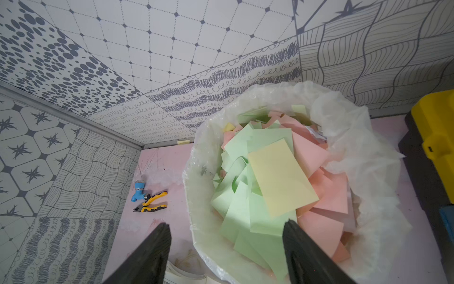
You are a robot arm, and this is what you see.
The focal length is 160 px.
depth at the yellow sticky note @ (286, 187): 7 inches
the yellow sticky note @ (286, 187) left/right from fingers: 3 inches right
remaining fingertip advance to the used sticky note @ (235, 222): 3 inches
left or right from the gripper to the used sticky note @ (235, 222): right
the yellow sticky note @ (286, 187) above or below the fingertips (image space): above
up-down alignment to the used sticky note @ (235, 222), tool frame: 4 inches down
